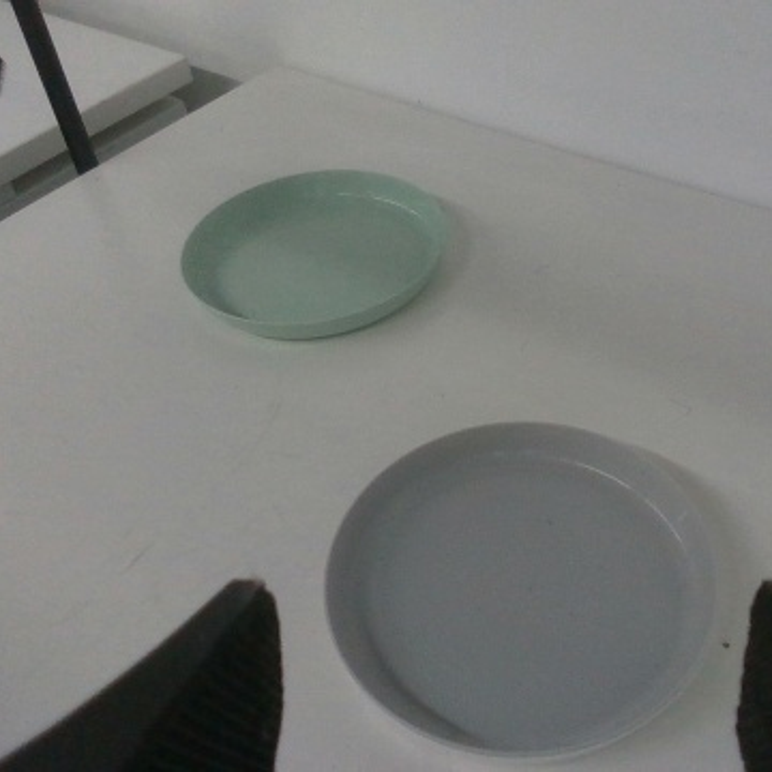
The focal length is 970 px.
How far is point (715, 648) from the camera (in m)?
0.446
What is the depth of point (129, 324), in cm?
65.8
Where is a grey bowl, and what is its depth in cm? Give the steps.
Location: (524, 584)
Edges: (340, 527), (708, 650)
Apparent size = sqrt((708 - 340)^2 + (650 - 527)^2) = 388 px
Real size: about 18.5 cm
Depth = focal length * real size / apparent size = 970 * 18.5 / 388 = 46.2 cm
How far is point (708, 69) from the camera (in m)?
0.679
